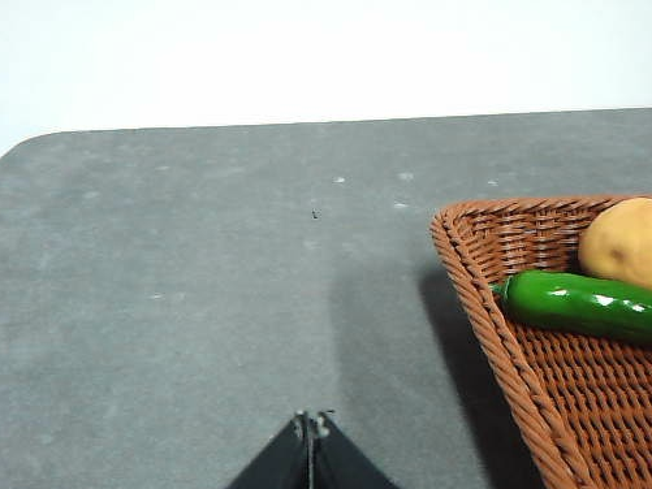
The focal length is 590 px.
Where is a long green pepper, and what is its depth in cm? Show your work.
Location: (565, 302)
Edge pixels: (602, 336), (613, 281)
Apparent size = sqrt((613 - 602)^2 + (336 - 281)^2) = 56 px
Actual size ≈ 3.0 cm
Depth = focal length * actual size / apparent size = 590 * 3.0 / 56 = 31.6 cm
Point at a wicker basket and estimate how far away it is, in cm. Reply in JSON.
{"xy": [617, 416], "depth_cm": 28.2}
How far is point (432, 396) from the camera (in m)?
0.315
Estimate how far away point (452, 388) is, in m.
0.320
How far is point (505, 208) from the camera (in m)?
0.366
